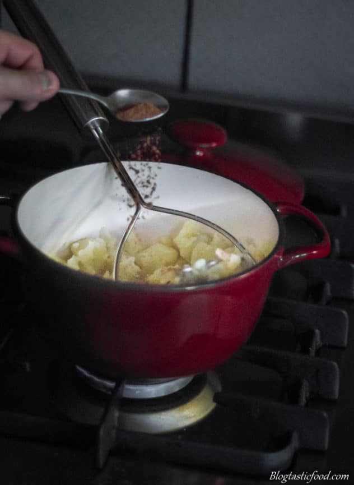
* **the potato chunk at pixel x=156, y=257 → the stove burner at pixel x=136, y=406 length:** 15.7 centimetres
* **range to the pot rim:** 69.2 centimetres
* **length estimate for the stove burner at pixel x=136, y=406:** 13.3 centimetres
* **length (the pot rim):** 19.6 centimetres
